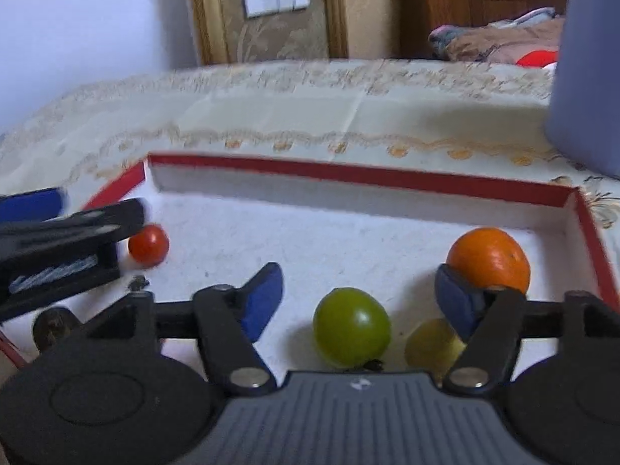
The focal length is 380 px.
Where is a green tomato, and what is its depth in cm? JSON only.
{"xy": [353, 326], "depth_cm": 13.6}
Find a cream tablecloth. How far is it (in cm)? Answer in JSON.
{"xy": [320, 111], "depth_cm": 40.1}
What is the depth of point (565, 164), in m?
0.291
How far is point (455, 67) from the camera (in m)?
0.519
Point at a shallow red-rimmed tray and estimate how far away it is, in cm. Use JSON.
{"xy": [370, 176], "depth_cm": 23.2}
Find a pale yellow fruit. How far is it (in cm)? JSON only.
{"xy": [433, 343], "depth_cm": 14.0}
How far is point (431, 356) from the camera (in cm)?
13.9
